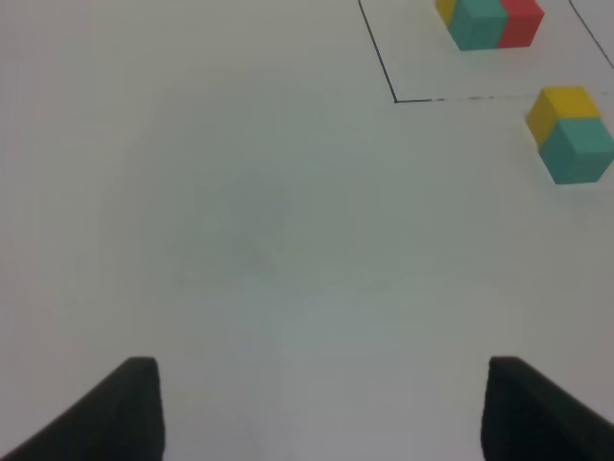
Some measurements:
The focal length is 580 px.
Q1. What is the lateral distance, with direction, from the gripper tips to the teal cube seen at (577, 154)?
A1. 20.4cm to the right.

Q2. Compute the distance from the fingertips to the yellow block seen at (557, 103).
A2. Approximately 43.9cm.

Q3. Find the distance between the teal cube seen at (577, 154) and the camera.
A3. Approximately 45.6cm.

